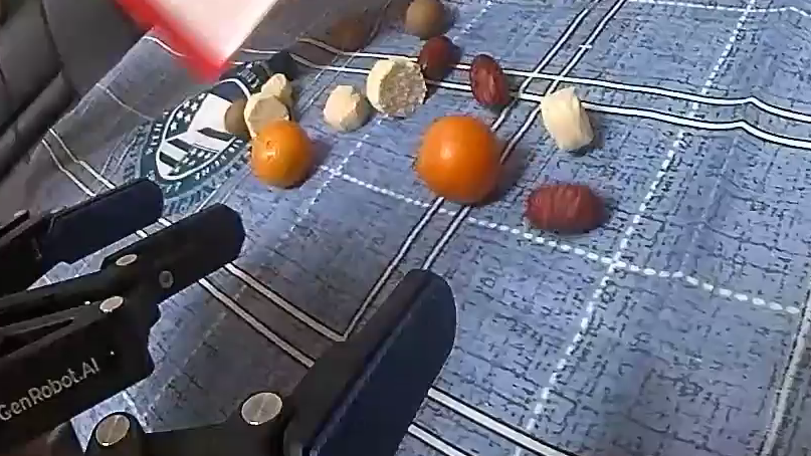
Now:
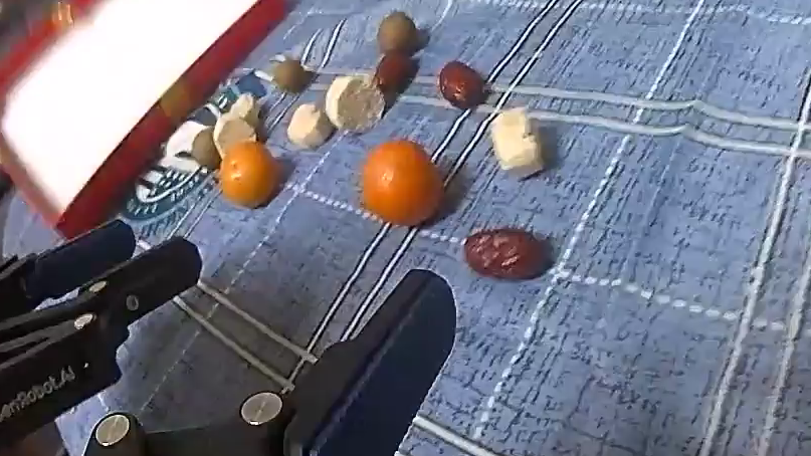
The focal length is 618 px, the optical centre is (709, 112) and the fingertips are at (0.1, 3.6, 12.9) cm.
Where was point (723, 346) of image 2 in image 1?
[786, 339]
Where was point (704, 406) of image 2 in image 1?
[769, 399]
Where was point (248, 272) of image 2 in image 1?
[280, 255]
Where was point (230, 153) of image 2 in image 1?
[263, 131]
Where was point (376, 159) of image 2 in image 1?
[433, 133]
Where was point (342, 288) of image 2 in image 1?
[382, 273]
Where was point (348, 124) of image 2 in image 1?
[389, 107]
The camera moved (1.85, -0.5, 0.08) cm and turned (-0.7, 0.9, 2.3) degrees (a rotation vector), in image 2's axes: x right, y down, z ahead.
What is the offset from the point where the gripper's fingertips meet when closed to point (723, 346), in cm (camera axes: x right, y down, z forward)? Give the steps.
Same point in image 1: (786, 339)
Lens distortion: small
Without the rotation = (786, 339) rotated by (0.7, -0.9, -2.3) degrees = (785, 327)
Disparity in x = 785 − 723 = 62 px
Pixels from centre = 785 − 709 = 76 px
Depth = (focal length × move right − pixels from centre × move ahead) ÷ disparity = (618 × 1.85 − 76 × 0.08) ÷ 62 = (1143.3 − 6.08) ÷ 62 = 1137.22 ÷ 62 = 18.3 cm
Right of the camera ≈ 0.4 cm
Down from the camera ≈ 7.2 cm
Offset = (right, down, depth) − fingertips = (0.4, 7.2, 18.3) − (0.1, 3.6, 12.9) = (0.3, 3.6, 5.4) cm
Would the fingertips close on that exact spot? no
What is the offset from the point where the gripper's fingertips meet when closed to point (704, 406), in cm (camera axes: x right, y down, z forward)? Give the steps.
Same point in image 1: (769, 399)
Lens distortion: too large to triangulate
Depth ≈ 15.9 cm
Right of the camera ≈ -0.1 cm
Down from the camera ≈ 8.2 cm
Offset = (right, down, depth) − fingertips = (-0.1, 8.2, 15.9) − (0.1, 3.6, 12.9) = (-0.2, 4.6, 3.0) cm
Would the fingertips close on that exact spot? no
